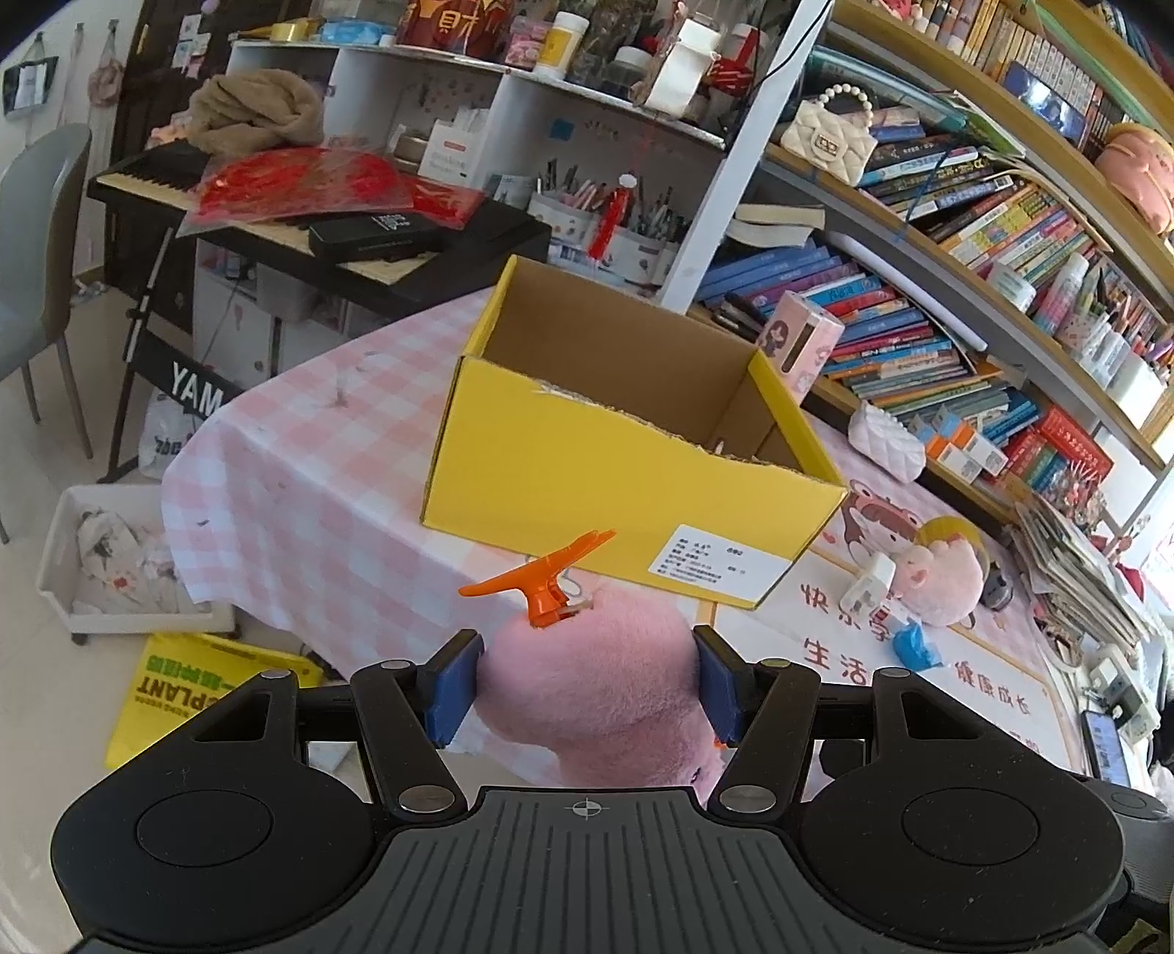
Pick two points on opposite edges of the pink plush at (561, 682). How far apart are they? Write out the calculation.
Actual size ≈ 5.4 cm
Opposite edges: (478, 674), (697, 697)
Apparent size = √((697 − 478)² + (697 − 674)²) = 220 px
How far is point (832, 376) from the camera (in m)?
0.809
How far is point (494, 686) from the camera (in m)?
0.126
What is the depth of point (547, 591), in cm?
13.6
